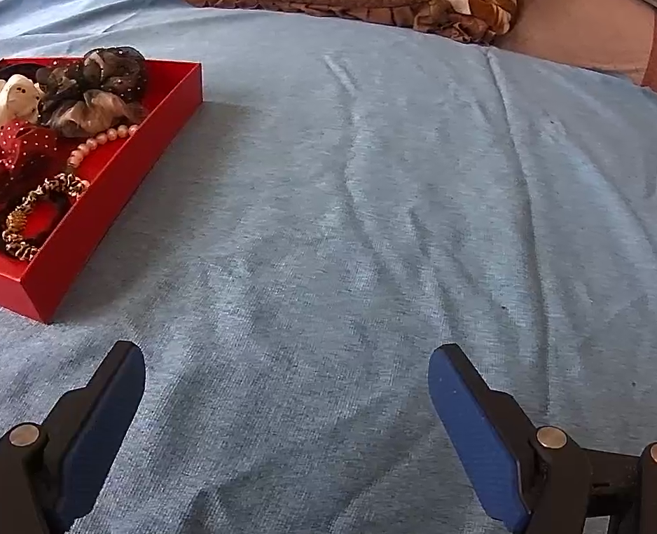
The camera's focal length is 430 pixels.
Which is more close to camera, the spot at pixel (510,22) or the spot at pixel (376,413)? The spot at pixel (376,413).
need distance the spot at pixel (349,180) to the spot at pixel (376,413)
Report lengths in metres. 0.159m.
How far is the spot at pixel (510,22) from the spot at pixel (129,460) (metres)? 0.643m.
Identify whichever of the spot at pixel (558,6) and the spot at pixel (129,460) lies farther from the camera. The spot at pixel (558,6).
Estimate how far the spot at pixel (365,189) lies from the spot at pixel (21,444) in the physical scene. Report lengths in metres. 0.245m.
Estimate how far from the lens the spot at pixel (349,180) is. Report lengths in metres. 0.281m.
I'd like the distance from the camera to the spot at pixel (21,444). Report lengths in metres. 0.062m.
